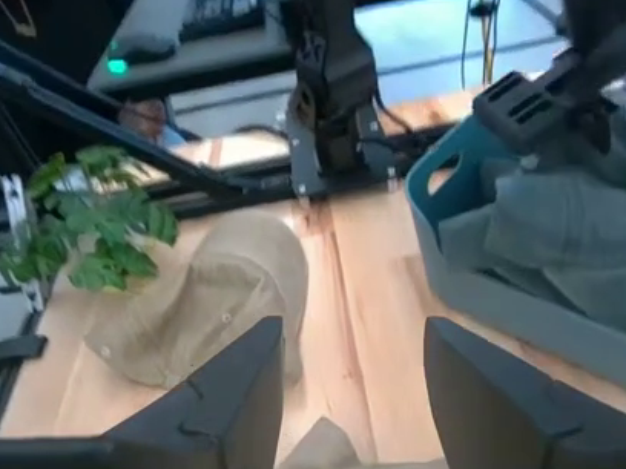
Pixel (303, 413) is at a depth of 40.5 cm.
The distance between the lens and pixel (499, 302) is 39.4 cm.
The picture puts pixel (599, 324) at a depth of 35.4 cm.
